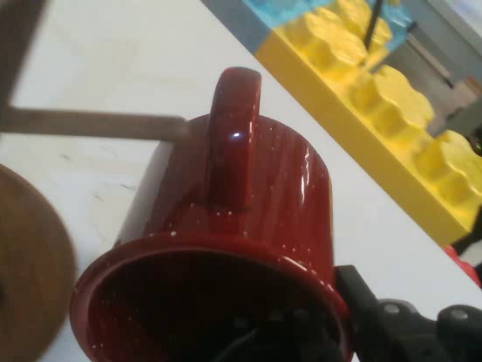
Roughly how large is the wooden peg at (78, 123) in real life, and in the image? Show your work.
Actual size ≈ 6.1 cm
Opposite edges: (2, 119), (186, 129)
Size in the image = √((186 − 2)² + (129 − 119)²) = 184 px
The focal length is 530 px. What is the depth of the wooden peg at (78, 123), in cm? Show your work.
Distance = focal length × actual size / size in the image = 530 × 6.1 / 184 = 17.6 cm
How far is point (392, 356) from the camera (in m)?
0.123
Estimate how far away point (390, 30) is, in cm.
107.3
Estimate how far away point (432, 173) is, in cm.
86.7
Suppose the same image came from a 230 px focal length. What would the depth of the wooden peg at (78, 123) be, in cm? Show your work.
Distance = focal length × actual size / size in the image = 230 × 6.1 / 184 = 7.6 cm
